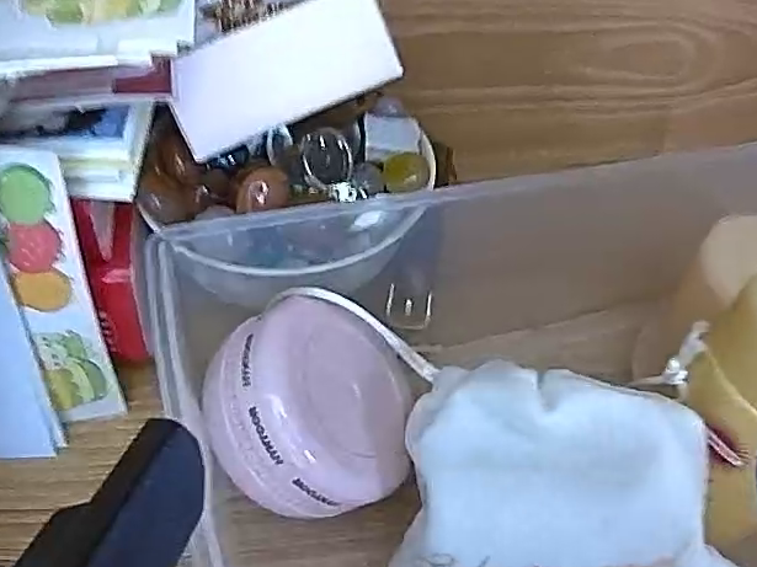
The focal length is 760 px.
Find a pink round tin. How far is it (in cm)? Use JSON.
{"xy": [304, 399], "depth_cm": 18.5}
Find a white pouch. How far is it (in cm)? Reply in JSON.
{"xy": [556, 559], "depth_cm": 16.7}
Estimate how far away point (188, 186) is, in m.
0.232
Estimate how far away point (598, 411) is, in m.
0.172
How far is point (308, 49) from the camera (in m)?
0.219
